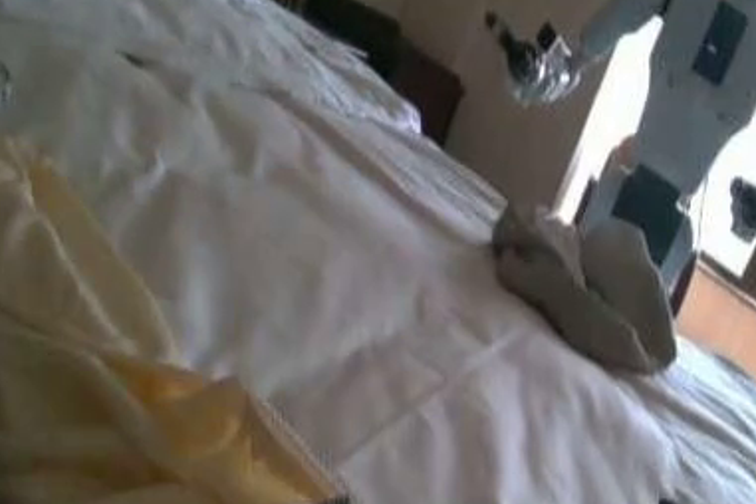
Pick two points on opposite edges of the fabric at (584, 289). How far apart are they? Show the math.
Real size ≈ 29.0 cm
Edges: (498, 276), (667, 302)
Apparent size = √((667 − 498)² + (302 − 276)²) = 171 px
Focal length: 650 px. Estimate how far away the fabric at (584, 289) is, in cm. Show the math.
Distance = focal length × real size ÷ apparent size = 650 × 29.0 ÷ 171 = 110.2 cm
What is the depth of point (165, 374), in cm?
37.4
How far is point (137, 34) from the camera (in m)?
0.926
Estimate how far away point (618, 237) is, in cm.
122.9
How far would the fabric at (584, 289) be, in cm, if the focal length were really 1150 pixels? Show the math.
Distance = focal length × real size ÷ apparent size = 1150 × 29.0 ÷ 171 = 195.0 cm
